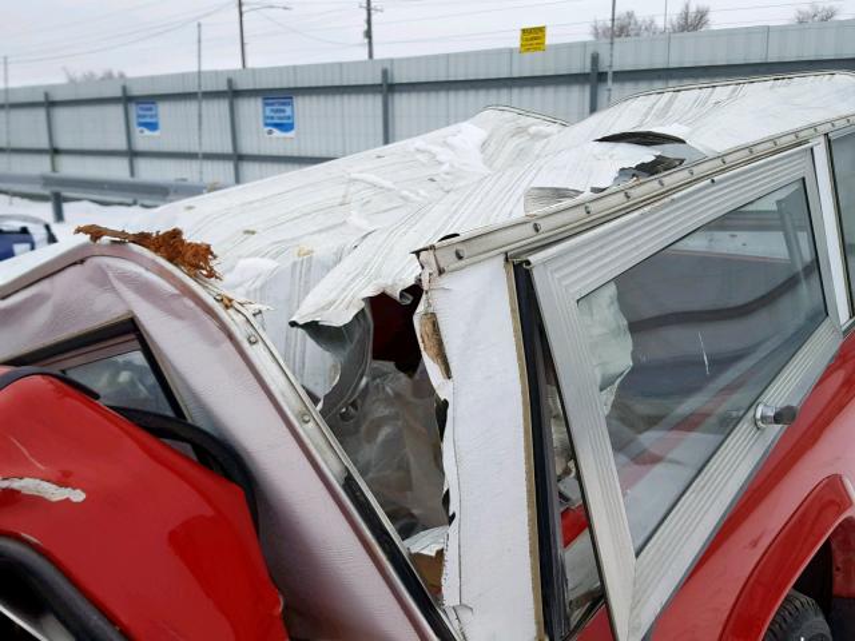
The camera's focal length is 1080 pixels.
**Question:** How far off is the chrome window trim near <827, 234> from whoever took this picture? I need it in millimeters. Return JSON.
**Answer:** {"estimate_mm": 1976}

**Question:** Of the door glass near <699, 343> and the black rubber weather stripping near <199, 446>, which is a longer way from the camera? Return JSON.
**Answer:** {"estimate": "door glass"}

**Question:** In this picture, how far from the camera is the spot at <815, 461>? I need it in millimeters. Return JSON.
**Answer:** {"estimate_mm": 1658}

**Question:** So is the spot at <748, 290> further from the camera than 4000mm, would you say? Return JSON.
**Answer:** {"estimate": false}

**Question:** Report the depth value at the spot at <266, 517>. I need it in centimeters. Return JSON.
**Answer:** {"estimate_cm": 133.9}

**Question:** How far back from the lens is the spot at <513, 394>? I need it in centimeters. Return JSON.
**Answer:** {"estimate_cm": 123.9}

